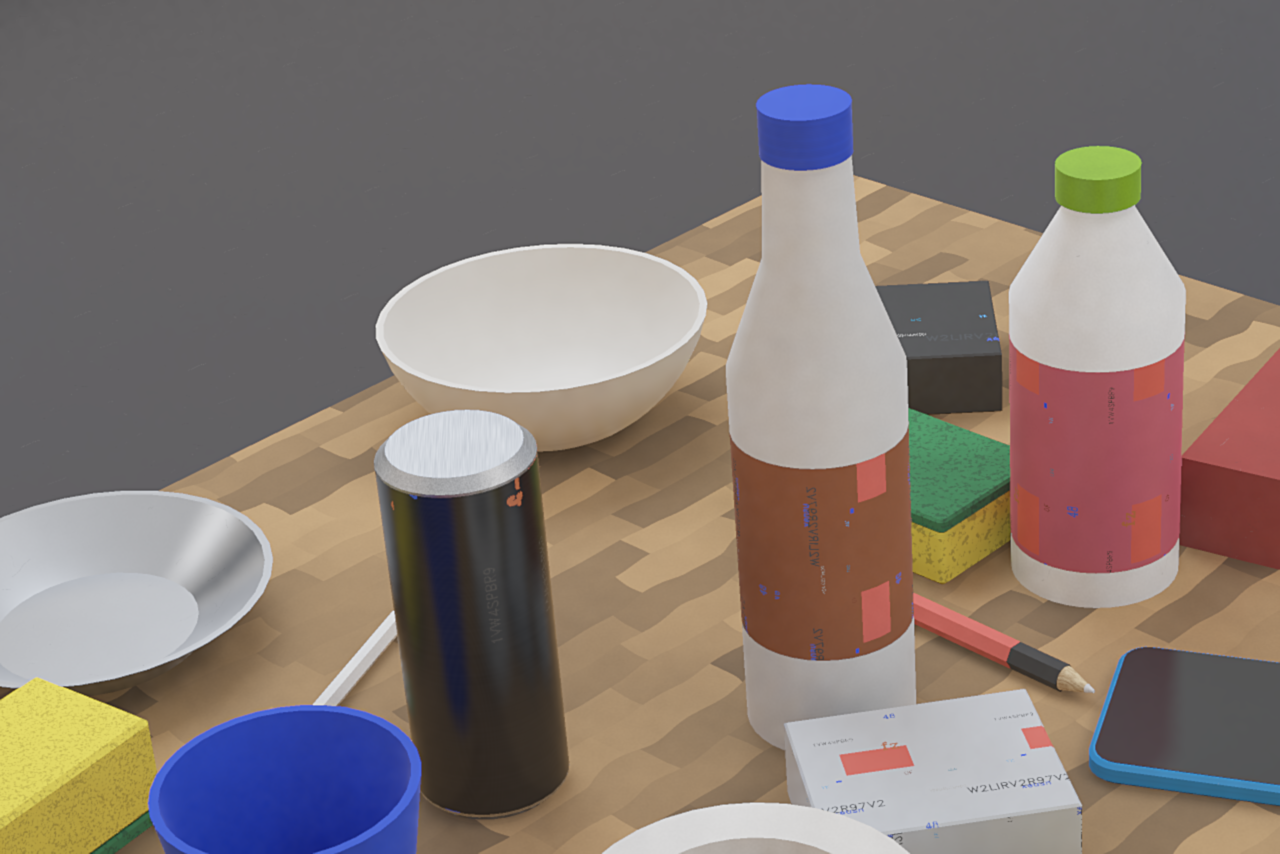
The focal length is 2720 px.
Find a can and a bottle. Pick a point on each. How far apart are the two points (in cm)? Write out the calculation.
Can: pixel (474, 611), depth ≈ 88.1 cm
Bottle: pixel (818, 441), depth ≈ 88.3 cm
Gap in the image plane ≈ 12.4 cm
Depth gap = 88.3 - 88.1 = 0.2 cm
Distance = sqrt(gap in the image plane^2 + depth gap^2) = sqrt(12.4^2 + 0.2^2) = 12.4 cm
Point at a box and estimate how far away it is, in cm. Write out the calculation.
Pixel: (941, 776)
Edge pixels: (786, 771), (1064, 771)
Apparent size = 1064 - 786 = 278 px
Real size ≈ 9.2 cm
Distance = focal length * real size / apparent size = 2720 * 9.2 / 278 = 90.0 cm
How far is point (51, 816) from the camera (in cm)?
89.2
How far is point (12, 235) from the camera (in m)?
2.948
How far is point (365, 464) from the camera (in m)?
1.152
